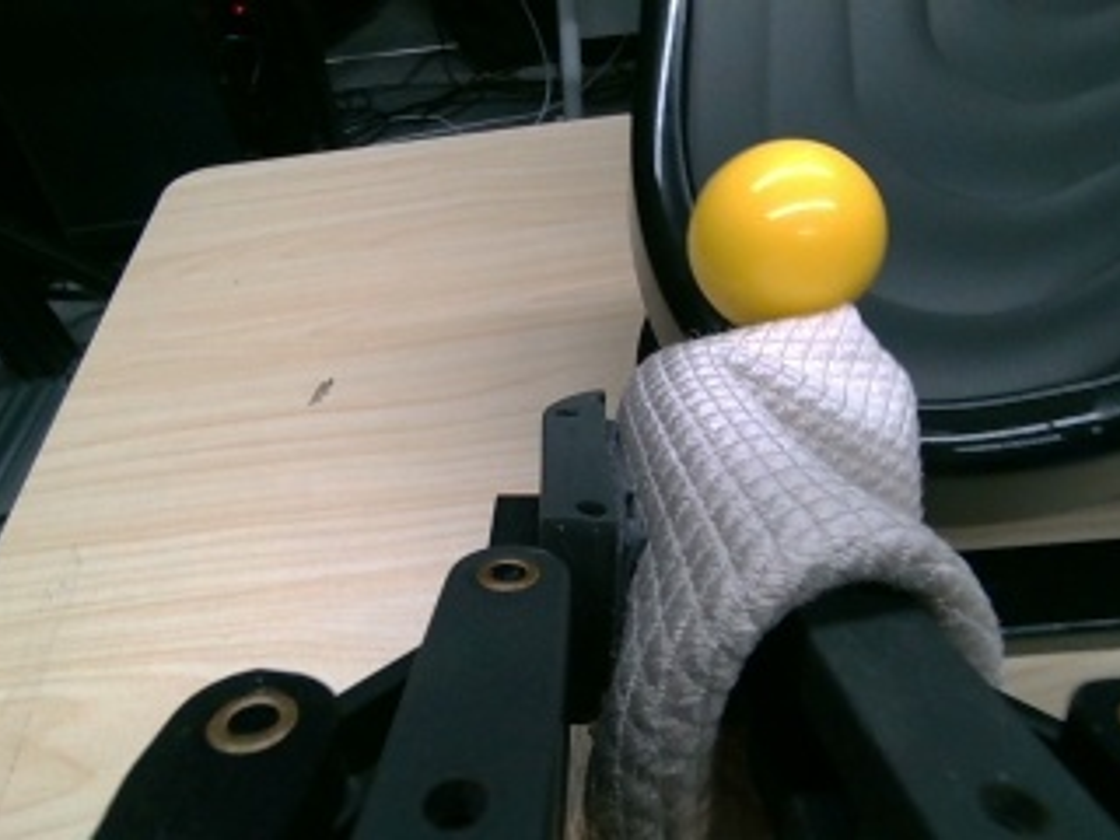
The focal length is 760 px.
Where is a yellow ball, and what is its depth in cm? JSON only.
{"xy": [789, 229], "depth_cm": 11.9}
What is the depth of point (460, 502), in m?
0.266
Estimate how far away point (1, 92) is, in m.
1.208
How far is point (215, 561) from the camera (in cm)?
25.6
